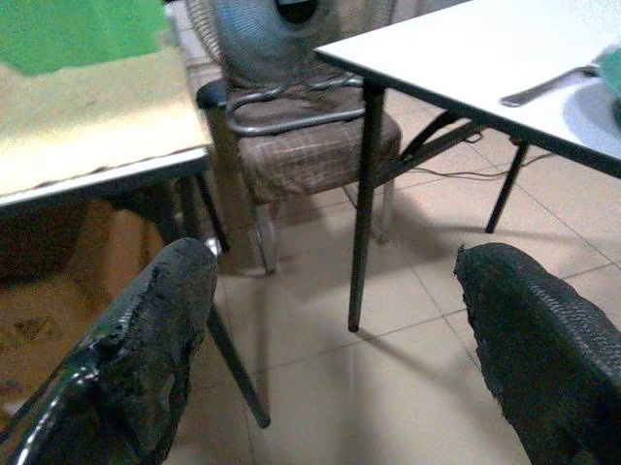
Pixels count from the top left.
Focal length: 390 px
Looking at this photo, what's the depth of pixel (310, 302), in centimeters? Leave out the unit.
108.2
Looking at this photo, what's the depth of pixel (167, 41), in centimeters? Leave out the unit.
59.6
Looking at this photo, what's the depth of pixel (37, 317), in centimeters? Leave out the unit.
62.9
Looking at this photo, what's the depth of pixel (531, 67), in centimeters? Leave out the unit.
49.5
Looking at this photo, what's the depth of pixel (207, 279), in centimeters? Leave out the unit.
9.3
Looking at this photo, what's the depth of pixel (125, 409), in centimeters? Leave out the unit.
6.1
